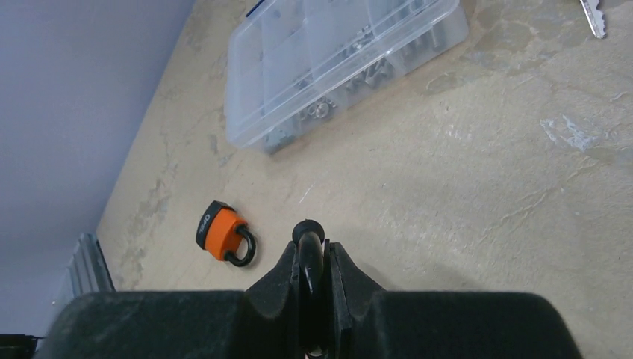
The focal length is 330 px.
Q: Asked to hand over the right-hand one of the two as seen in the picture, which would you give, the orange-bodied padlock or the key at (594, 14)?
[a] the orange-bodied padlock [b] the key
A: [b] the key
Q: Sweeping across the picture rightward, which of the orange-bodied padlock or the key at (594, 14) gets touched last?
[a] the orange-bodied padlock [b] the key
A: [b] the key
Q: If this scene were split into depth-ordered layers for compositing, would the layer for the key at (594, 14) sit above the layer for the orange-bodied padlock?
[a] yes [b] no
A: [a] yes
